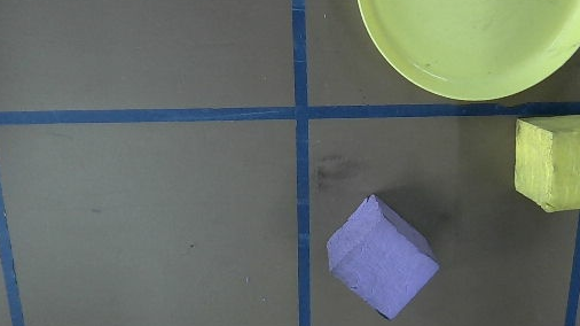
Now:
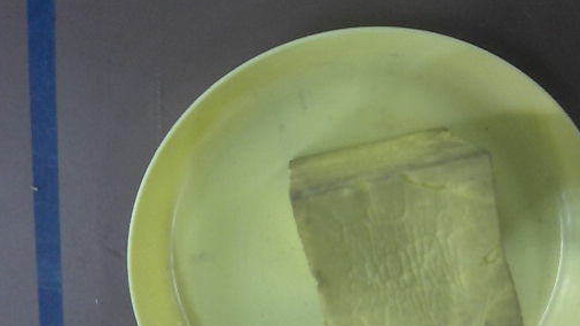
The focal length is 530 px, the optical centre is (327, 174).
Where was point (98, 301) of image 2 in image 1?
[325, 15]
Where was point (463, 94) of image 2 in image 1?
out of view
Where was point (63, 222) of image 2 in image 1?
out of view
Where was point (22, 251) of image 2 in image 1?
out of view
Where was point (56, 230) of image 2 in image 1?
out of view
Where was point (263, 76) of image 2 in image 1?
out of view
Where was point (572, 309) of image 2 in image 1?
out of view
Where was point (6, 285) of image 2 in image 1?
[274, 9]
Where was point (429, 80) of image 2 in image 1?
out of view
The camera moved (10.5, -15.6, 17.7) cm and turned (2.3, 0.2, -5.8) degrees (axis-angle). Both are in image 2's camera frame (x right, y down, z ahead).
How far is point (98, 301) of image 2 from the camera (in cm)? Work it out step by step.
In image 1: (325, 15)
Lens distortion: small
Corrected for the turn = (325, 15) rotated by (-2.3, -0.2, 5.8) degrees = (338, 38)
Disparity in y = 38 - 301 = -263 px
Pixels from centre = 38 - 174 = -136 px
Depth = (focal length * move down - pixels from centre * move ahead) / disparity = (530 * (-15.6) - (-136) * 17.7) / (-263) = (-8268 - (-2407.2)) / (-263) = -5860.8 / (-263) = 22.3 cm
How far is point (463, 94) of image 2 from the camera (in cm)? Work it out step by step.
In image 1: out of view, so can't triangulate
Estimated depth ~ 19.8 cm
